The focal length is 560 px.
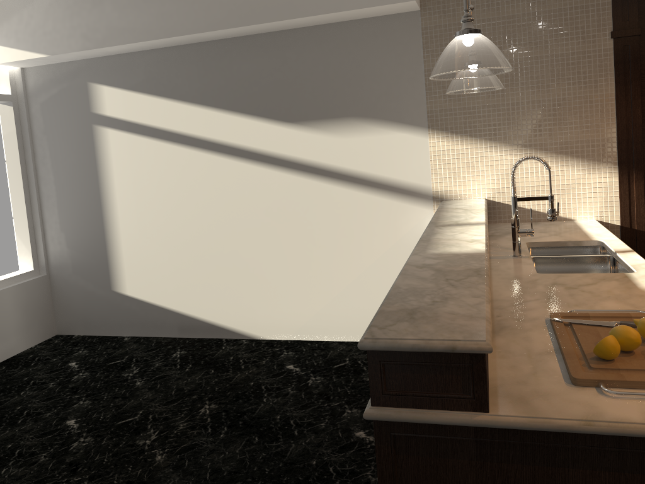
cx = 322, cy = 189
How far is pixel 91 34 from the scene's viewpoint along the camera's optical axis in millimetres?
4460

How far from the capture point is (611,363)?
4.98 ft

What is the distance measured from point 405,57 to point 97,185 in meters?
2.90

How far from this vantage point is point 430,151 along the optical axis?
162 inches

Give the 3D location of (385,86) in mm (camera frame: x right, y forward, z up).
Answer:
(473, 4153, 772)

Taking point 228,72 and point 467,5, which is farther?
point 228,72

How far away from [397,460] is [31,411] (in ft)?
10.3

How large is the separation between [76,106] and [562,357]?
4551 mm

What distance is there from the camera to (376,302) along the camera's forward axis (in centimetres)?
434

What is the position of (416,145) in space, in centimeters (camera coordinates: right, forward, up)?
(70, 414, 33)

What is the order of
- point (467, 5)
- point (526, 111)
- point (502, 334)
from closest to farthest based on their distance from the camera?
point (502, 334) < point (467, 5) < point (526, 111)

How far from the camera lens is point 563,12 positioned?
12.4 feet

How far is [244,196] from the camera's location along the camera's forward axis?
4564 mm

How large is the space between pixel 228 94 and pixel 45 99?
1813 mm

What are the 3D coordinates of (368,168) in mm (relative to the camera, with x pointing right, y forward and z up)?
(354, 4252, 159)

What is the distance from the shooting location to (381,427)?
56.7 inches

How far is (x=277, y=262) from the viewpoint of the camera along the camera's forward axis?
4.54 meters

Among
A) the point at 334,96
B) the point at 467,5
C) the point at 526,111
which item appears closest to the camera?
the point at 467,5

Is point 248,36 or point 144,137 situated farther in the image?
point 144,137

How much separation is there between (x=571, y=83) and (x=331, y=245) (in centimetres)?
209

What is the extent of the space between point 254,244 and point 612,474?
139 inches

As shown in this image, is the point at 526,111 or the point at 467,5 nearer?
the point at 467,5

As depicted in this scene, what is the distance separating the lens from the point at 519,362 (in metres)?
1.62
